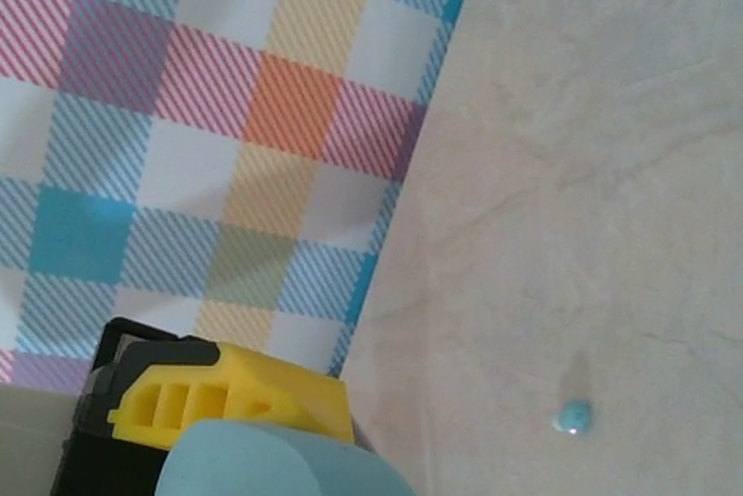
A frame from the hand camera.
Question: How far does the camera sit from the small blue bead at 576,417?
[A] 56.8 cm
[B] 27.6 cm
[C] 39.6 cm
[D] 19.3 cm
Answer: C

